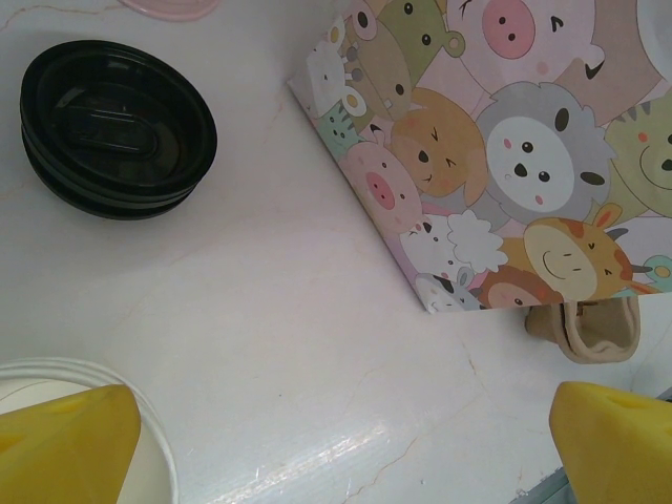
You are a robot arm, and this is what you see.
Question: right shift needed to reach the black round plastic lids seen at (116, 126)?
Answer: no

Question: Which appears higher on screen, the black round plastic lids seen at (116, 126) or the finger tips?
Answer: the black round plastic lids seen at (116, 126)

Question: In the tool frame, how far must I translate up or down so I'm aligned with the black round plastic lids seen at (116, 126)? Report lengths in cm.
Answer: 3.7 cm up

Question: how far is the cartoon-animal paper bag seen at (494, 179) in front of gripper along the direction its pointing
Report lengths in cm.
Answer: 14.1 cm

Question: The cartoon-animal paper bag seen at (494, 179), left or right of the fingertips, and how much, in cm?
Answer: 7.9 cm to the right

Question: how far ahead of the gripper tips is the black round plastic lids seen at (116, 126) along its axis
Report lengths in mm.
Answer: 156 mm

